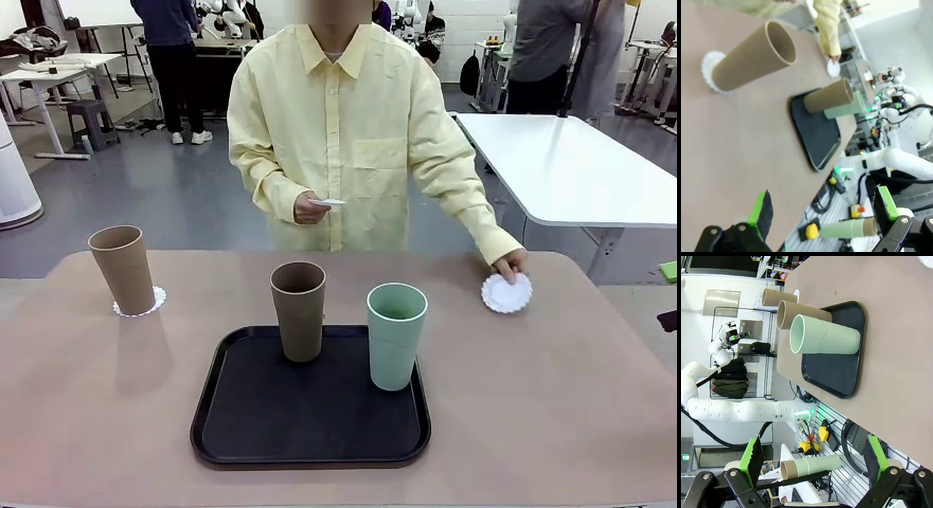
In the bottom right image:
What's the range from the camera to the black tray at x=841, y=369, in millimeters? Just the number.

532

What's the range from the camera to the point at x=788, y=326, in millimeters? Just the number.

545

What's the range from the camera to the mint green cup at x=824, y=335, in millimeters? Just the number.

398

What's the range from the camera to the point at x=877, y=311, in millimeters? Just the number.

398

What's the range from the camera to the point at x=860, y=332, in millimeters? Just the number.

453

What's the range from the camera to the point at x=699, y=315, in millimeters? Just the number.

3595

